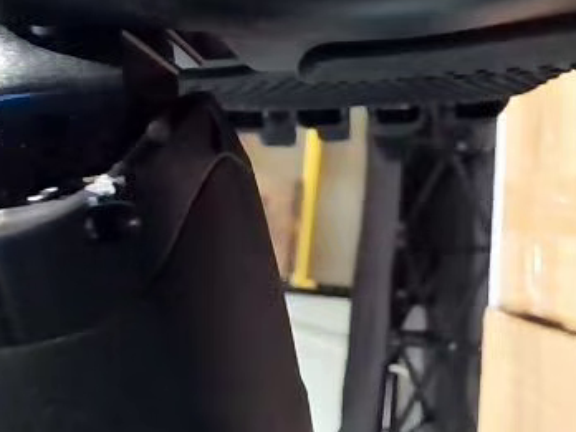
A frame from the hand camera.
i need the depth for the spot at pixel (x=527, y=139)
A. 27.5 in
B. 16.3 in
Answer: B.
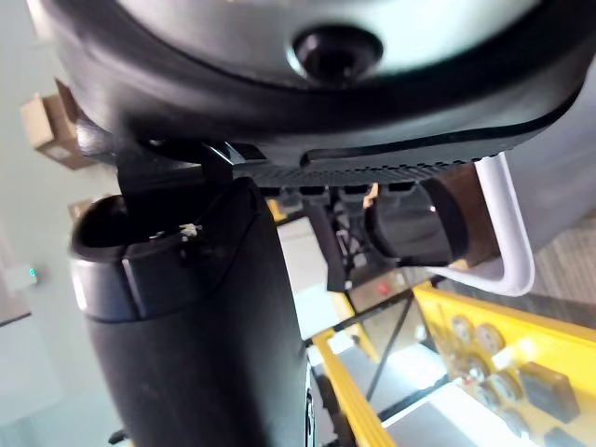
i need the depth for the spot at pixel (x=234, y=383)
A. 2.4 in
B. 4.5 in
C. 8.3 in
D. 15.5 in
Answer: A.
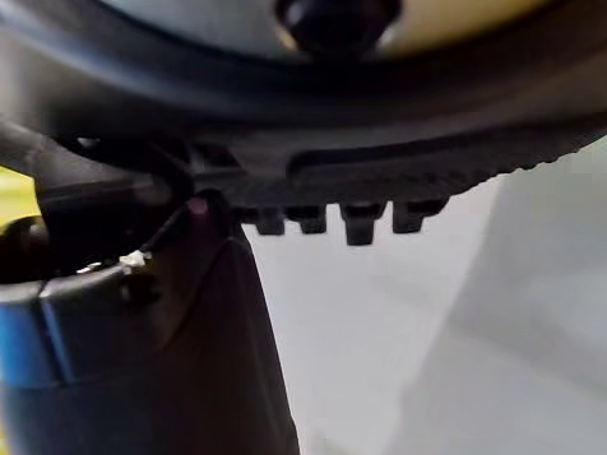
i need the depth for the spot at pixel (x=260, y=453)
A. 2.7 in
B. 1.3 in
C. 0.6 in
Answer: A.
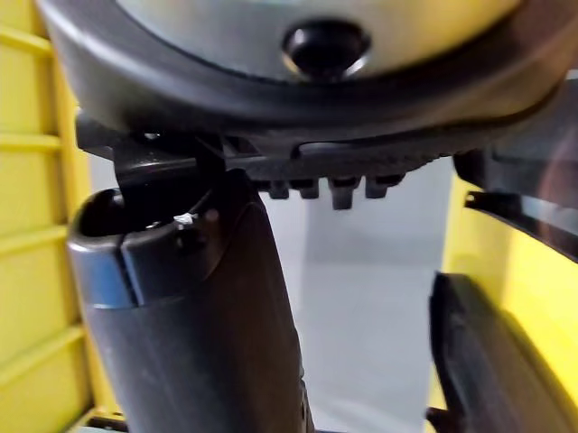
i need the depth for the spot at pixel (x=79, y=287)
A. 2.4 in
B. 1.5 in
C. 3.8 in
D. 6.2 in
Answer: A.
